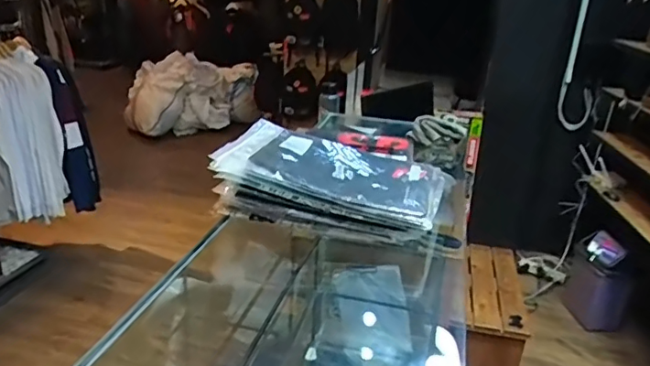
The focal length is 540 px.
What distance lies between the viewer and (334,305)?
1.714 m

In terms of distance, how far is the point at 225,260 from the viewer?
193.3 cm

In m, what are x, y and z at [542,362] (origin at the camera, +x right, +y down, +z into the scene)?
(1.004, 0.831, 2.503)

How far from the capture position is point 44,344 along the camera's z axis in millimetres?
2444

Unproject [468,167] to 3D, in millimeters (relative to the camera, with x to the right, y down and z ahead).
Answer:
(717, -76, 2711)

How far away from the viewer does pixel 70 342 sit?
245.0cm

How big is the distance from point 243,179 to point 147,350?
1702 mm

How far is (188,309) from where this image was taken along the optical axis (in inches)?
79.12

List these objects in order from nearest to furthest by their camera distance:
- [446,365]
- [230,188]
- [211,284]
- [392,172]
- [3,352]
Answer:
[230,188]
[392,172]
[446,365]
[211,284]
[3,352]

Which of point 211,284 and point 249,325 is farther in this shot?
point 211,284

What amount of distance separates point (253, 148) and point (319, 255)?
0.940 metres

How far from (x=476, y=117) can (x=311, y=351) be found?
1.513 meters

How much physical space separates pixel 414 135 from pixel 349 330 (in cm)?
68.8

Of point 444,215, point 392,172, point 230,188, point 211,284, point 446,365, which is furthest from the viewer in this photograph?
point 211,284

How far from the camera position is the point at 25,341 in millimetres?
2471

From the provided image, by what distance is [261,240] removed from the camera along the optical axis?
6.095ft

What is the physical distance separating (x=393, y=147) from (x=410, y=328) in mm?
687

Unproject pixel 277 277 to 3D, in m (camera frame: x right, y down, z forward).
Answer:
(-0.145, 0.291, 1.662)

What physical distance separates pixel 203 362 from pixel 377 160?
142.6 cm

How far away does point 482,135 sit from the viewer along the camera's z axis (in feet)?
8.814

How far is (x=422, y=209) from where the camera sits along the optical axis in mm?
834

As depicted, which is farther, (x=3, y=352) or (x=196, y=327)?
(x=3, y=352)

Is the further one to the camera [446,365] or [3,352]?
[3,352]
